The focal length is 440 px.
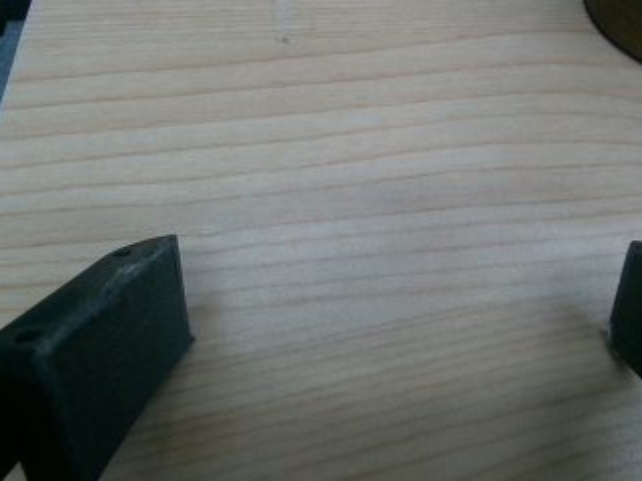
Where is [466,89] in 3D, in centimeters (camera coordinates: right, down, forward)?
(4.3, -4.5, 12.6)

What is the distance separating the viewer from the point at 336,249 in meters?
0.107

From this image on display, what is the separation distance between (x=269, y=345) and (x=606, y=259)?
0.083m

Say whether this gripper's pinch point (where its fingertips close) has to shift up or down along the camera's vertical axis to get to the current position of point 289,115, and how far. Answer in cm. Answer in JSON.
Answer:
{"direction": "up", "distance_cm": 4.3}

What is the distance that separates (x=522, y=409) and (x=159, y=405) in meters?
0.076

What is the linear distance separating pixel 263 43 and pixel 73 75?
2.27 inches

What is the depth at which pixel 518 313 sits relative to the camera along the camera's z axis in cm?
9.7

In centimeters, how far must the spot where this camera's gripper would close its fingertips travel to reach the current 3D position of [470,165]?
3.5

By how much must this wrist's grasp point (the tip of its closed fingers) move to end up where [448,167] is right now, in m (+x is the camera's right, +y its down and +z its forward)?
(0.015, -0.027, 0.003)

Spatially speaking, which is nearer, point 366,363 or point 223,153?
point 366,363

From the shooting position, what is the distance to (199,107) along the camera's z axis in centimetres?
12.9

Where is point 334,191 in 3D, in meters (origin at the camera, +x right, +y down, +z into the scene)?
(0.004, -0.013, 0.114)

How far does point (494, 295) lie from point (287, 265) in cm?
4.9

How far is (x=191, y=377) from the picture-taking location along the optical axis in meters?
0.096

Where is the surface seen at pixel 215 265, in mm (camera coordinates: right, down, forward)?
(-25, 6, 107)

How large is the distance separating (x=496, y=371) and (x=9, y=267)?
0.116m

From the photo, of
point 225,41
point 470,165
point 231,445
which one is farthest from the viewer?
point 225,41

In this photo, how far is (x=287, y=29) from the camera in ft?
0.461

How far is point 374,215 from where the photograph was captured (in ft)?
0.361

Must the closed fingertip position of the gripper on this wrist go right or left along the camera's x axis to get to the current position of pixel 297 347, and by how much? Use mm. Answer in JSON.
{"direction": "left", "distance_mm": 24}

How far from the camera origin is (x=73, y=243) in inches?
4.41

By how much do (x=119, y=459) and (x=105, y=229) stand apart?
0.054m

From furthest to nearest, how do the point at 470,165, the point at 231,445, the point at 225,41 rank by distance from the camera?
the point at 225,41 > the point at 470,165 > the point at 231,445

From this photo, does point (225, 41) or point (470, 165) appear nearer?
point (470, 165)

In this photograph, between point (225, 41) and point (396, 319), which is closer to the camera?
point (396, 319)

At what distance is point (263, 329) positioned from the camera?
3.92 inches

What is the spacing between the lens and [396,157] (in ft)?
0.384
